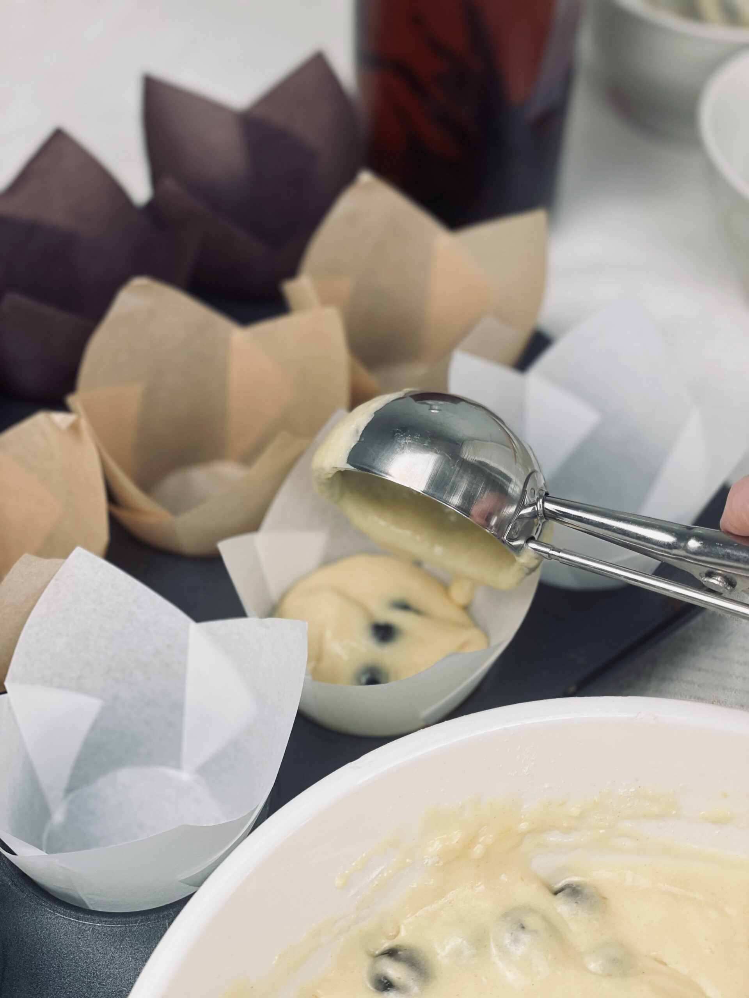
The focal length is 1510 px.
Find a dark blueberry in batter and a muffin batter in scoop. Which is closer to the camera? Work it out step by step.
Dark blueberry in batter: at (398, 971), depth ≈ 32.7 cm
Muffin batter in scoop: at (409, 514), depth ≈ 38.4 cm
Comparison: 32.7 < 38.4
Answer: dark blueberry in batter
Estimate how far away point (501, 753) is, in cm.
33.0
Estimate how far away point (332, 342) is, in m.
0.42
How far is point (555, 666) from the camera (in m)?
0.39
